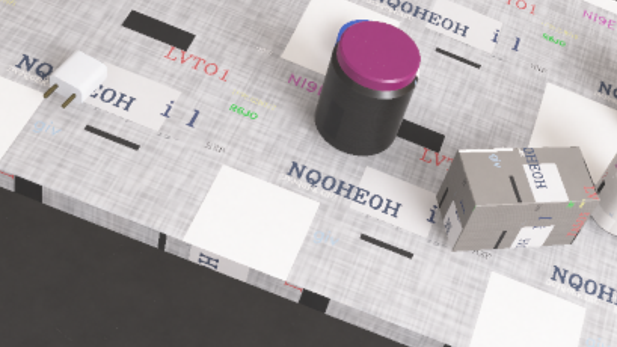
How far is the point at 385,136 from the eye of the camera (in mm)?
1073

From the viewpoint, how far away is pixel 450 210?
1045mm

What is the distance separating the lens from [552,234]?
1053 mm

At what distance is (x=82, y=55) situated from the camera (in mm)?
1076

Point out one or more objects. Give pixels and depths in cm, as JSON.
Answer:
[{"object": "plug", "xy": [77, 77], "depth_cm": 105.9}]

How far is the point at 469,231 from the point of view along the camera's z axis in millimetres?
1020

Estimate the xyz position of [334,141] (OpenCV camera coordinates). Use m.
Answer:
(0.025, -0.031, 1.081)

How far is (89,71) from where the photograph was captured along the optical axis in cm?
106.6

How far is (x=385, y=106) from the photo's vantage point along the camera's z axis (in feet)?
3.38

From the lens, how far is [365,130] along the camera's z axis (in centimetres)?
105.6
